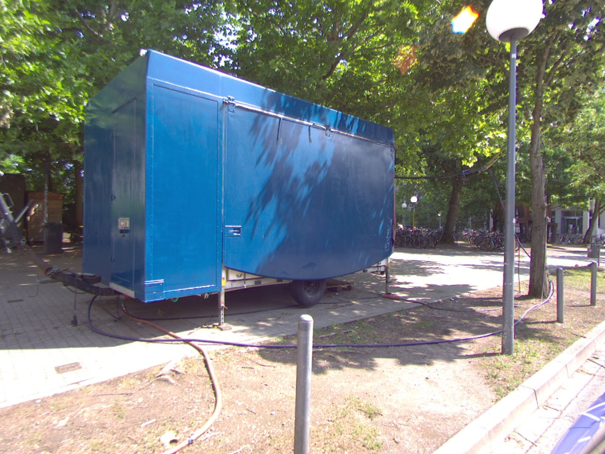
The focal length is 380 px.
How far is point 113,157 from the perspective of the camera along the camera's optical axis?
15.1ft

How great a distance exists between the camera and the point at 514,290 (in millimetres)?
8324

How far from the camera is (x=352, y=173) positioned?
6.22m

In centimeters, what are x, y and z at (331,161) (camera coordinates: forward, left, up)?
(587, -43, 96)

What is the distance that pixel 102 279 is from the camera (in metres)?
4.94

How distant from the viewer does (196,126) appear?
14.2ft

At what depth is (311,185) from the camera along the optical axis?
559 cm

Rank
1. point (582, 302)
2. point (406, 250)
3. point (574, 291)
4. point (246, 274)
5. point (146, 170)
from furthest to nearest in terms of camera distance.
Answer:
point (406, 250) > point (574, 291) > point (582, 302) > point (246, 274) > point (146, 170)

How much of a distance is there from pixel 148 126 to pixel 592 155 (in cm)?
1489

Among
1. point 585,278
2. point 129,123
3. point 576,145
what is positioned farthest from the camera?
point 576,145

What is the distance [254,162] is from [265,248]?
1082 millimetres

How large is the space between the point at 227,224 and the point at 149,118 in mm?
1430

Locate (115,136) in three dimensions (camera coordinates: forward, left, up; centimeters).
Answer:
(468, 235, 108)

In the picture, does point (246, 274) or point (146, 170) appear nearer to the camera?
point (146, 170)

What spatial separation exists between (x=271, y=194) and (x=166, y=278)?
1.73 metres

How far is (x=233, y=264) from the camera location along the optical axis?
466 cm

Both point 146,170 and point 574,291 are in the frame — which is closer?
point 146,170

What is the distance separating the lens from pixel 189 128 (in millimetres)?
4260

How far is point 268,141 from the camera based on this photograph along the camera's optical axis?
5.00 m

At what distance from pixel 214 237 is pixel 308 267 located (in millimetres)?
1635

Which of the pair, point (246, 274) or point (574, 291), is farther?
point (574, 291)

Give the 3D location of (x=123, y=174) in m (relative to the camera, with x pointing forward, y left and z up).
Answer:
(4.42, 2.11, 0.60)

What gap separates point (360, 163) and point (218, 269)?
3.07 meters
